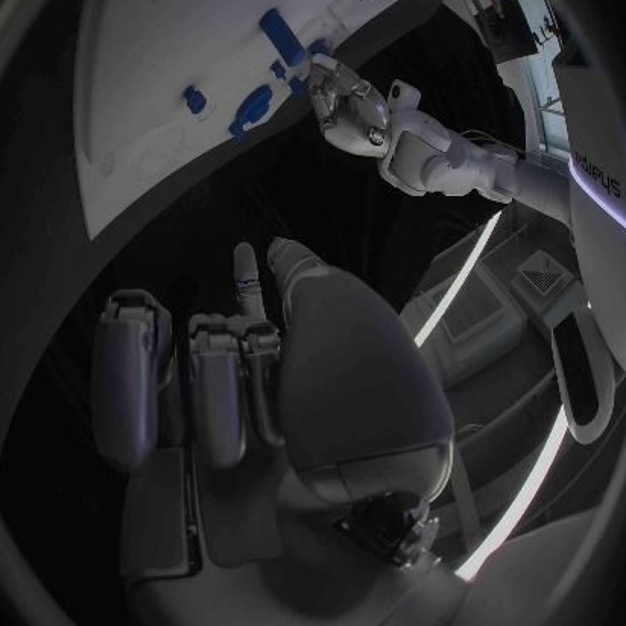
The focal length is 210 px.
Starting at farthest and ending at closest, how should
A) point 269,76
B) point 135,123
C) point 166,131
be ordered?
point 269,76, point 166,131, point 135,123

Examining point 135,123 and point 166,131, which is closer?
point 135,123

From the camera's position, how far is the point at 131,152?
101 millimetres

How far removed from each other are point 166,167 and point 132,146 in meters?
0.09

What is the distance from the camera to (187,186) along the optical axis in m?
0.29

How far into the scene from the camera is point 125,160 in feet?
0.33

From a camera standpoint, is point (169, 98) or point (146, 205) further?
point (146, 205)

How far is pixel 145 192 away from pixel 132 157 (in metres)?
0.07

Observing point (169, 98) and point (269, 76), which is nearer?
point (169, 98)

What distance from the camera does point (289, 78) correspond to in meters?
0.24

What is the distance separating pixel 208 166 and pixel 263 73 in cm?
19.1

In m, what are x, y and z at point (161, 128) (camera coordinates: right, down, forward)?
(-0.128, -0.126, 0.114)

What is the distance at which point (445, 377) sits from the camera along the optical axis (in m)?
1.85

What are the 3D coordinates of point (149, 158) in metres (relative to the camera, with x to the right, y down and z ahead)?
(-0.155, -0.116, 0.131)

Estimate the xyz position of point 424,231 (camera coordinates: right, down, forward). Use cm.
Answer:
(67.1, -37.4, 107.7)

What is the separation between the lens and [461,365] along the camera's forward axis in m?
1.78

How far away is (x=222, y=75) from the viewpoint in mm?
107

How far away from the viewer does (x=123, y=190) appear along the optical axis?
0.13 meters

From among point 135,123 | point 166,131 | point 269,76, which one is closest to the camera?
point 135,123

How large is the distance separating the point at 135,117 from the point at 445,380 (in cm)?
241.1

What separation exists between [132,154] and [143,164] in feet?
0.10

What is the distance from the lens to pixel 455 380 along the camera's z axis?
5.931 ft

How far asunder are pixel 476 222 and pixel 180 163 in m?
1.72
